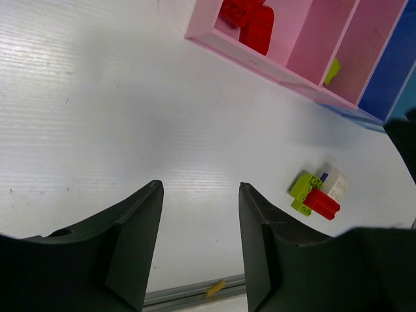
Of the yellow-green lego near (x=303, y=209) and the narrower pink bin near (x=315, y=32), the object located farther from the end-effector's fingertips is the yellow-green lego.
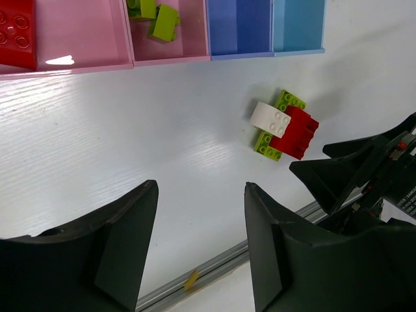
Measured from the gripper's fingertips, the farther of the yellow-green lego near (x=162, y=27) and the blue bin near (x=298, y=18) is the blue bin.
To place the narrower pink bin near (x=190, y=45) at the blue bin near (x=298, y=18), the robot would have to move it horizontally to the right in the image.
